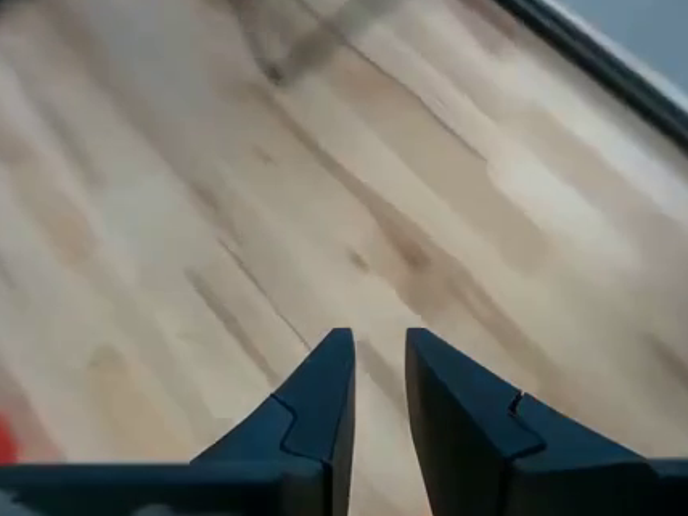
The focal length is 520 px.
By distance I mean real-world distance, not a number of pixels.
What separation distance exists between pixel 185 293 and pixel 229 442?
43.5 centimetres

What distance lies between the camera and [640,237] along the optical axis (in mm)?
440

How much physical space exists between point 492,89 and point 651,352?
27.0 centimetres

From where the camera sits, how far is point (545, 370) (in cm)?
42.0

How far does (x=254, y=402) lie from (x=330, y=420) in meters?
0.39

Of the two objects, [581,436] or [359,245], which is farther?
[359,245]

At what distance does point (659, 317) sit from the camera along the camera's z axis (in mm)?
420

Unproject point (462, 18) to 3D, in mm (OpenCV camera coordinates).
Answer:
(118, -238, 524)

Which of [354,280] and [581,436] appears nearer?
[581,436]

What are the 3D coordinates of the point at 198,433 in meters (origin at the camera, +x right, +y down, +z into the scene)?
(-0.123, 0.148, 0.438)

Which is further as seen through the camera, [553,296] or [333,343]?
[553,296]

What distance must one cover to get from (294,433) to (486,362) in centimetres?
38.9

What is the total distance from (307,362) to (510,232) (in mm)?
401

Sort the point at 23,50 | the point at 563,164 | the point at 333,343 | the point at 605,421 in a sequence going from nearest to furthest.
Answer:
the point at 333,343
the point at 605,421
the point at 563,164
the point at 23,50

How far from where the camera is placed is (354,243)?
1.544ft

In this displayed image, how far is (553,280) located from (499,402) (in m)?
0.40

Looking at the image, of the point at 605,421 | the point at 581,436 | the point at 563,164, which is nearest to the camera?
the point at 581,436

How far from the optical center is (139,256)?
492 millimetres

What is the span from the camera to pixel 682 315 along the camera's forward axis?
1.371ft

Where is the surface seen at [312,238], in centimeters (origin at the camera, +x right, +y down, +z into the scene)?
(-2.8, -1.7, 47.7)

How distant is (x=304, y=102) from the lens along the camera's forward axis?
51.9 centimetres

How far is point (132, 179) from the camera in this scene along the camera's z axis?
51.7 cm

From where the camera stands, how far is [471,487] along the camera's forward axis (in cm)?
7.2
